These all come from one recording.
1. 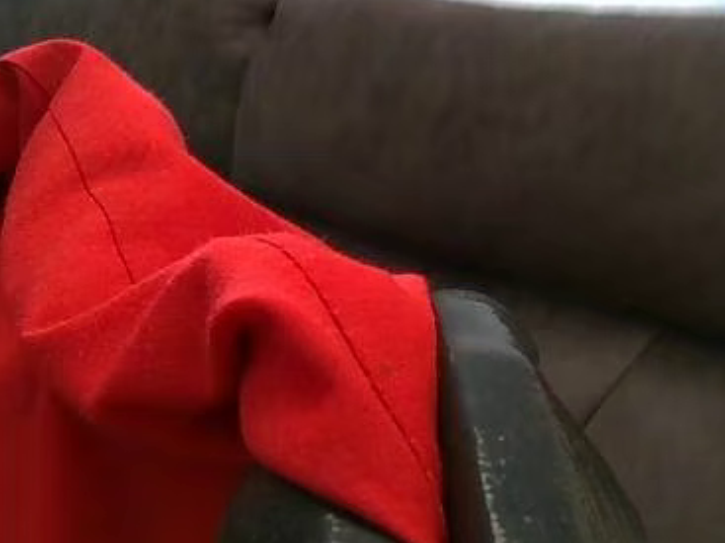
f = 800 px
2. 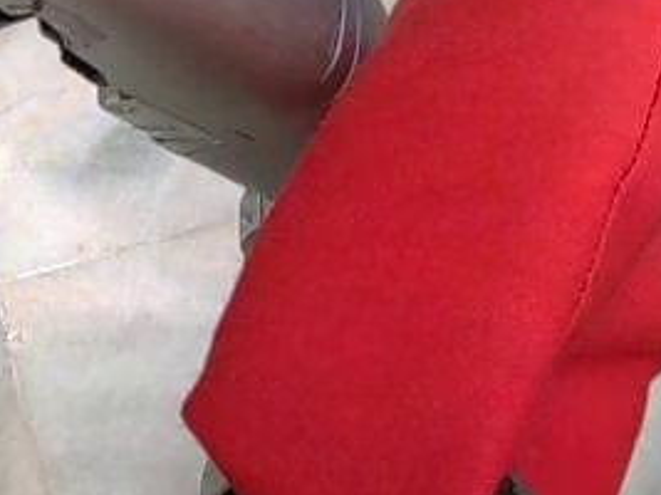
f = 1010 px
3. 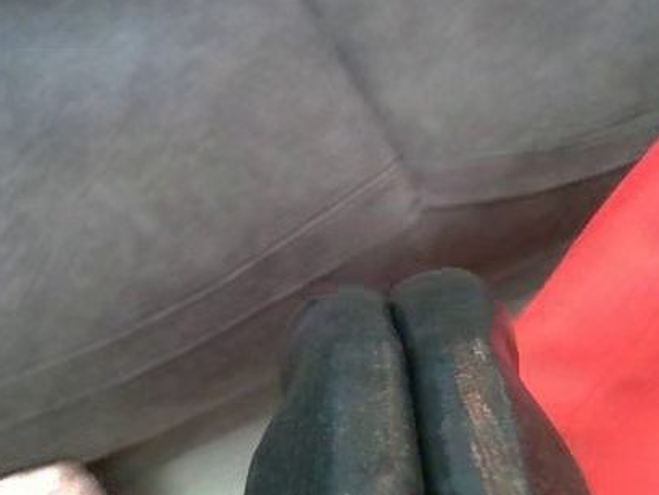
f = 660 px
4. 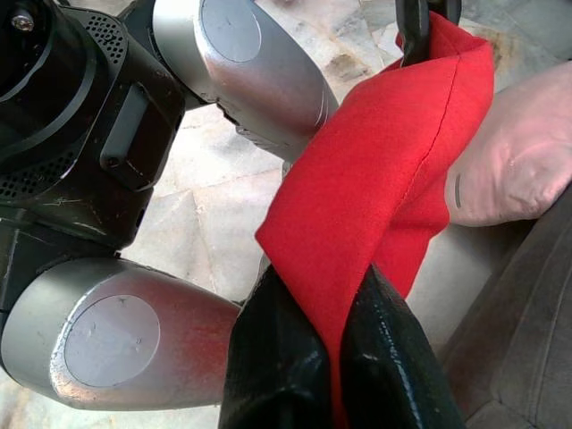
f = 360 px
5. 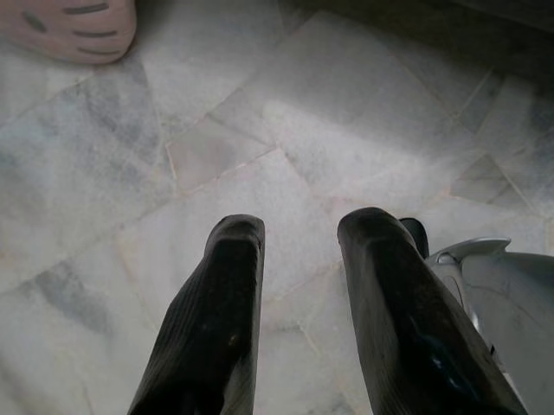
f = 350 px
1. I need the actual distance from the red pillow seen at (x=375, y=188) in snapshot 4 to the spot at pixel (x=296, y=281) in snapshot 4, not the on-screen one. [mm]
27 mm
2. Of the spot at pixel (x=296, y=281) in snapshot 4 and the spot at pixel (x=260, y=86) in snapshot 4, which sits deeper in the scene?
the spot at pixel (x=260, y=86) in snapshot 4
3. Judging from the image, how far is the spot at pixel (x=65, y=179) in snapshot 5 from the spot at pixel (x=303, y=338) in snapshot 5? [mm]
564 mm
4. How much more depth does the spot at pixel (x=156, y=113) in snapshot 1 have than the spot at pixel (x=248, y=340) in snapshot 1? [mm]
59 mm
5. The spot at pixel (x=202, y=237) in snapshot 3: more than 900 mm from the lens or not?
no
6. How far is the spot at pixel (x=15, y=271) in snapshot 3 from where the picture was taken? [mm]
421 mm
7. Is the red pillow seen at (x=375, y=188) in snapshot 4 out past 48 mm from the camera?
yes
